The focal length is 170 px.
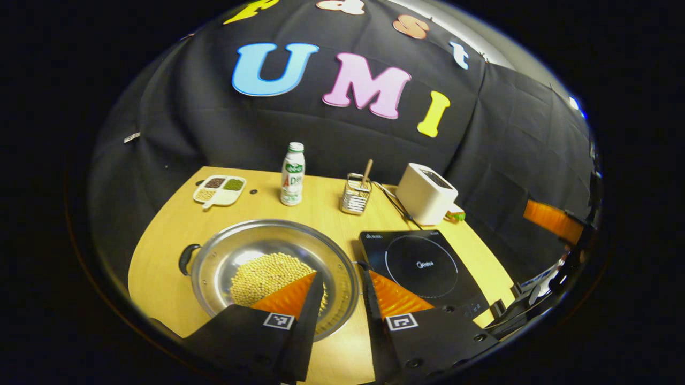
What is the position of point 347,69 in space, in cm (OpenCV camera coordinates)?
(1.9, -62.5, 55.3)

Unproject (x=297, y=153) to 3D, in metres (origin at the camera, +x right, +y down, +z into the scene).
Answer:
(-0.117, -0.125, 0.424)

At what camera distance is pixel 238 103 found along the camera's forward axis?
52.0 cm

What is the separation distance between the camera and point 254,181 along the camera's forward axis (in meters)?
0.572

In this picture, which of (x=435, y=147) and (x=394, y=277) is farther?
(x=435, y=147)

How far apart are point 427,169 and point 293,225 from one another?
555 mm

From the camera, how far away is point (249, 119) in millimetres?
581

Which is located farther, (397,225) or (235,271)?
(397,225)

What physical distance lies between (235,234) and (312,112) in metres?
0.614

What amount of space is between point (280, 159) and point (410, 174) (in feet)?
1.836

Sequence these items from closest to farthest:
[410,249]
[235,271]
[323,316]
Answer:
[323,316] → [235,271] → [410,249]

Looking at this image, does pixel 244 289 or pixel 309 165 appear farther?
pixel 309 165

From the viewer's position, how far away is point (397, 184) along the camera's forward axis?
3.119 feet

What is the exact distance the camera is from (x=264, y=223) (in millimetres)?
313

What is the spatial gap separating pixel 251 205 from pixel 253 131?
0.396 metres

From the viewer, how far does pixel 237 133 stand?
1.955 ft

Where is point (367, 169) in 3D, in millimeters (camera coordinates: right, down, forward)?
(84, -101, 559)

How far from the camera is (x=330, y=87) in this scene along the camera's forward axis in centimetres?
59.1

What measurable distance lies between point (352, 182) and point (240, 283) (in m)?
0.459

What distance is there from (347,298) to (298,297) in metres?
0.170

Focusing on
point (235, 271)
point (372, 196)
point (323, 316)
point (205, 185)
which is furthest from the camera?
point (372, 196)

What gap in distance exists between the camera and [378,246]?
1.165 ft

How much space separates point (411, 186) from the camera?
59.2cm
